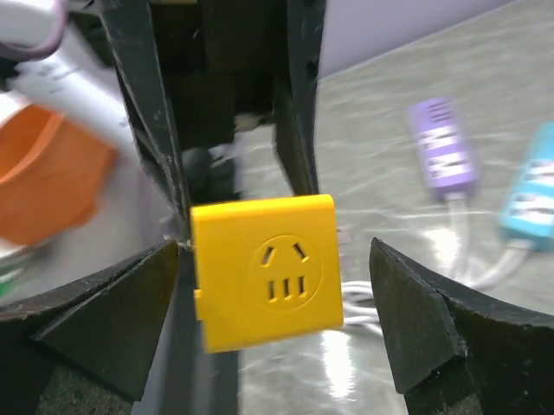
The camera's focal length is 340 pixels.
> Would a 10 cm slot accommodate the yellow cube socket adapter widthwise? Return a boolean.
true
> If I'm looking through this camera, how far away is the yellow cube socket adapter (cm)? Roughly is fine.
14
